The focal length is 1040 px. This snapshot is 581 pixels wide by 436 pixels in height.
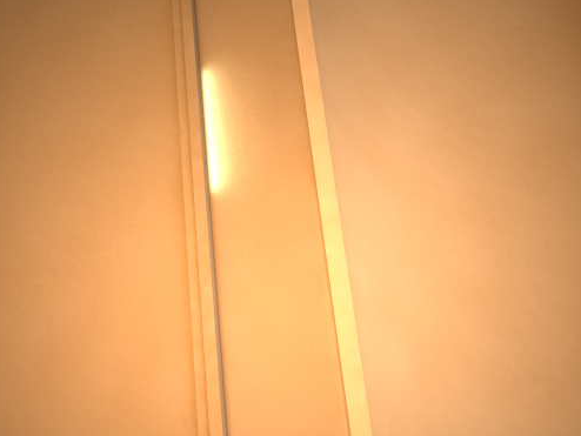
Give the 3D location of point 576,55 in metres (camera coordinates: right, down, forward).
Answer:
(0.55, -0.31, 2.07)

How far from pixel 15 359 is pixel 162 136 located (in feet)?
1.51

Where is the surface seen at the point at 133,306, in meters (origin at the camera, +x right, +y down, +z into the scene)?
(-0.25, 0.14, 1.67)

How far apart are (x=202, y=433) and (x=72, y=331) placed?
1.06 ft

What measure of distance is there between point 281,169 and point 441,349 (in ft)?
1.27

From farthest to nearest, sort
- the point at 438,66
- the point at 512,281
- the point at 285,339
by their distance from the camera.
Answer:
the point at 438,66 > the point at 512,281 > the point at 285,339

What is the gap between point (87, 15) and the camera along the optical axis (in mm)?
2065

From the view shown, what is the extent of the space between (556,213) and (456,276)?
0.84ft

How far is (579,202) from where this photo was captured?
6.22ft

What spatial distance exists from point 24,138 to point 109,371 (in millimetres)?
549

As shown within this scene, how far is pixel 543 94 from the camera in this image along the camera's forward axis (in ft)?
6.68

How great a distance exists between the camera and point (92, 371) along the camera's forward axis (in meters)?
1.63

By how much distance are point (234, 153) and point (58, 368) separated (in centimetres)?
46

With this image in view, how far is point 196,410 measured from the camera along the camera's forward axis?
4.96 ft

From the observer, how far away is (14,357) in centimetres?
169

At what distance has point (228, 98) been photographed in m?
1.82

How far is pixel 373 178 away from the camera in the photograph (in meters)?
1.77

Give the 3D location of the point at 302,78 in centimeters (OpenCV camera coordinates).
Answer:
(2, -23, 177)

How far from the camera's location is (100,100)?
6.35 feet

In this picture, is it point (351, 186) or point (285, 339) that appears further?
point (351, 186)

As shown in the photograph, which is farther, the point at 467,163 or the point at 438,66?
the point at 438,66

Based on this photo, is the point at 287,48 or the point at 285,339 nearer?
the point at 285,339

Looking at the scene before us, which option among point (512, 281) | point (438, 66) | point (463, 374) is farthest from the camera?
point (438, 66)
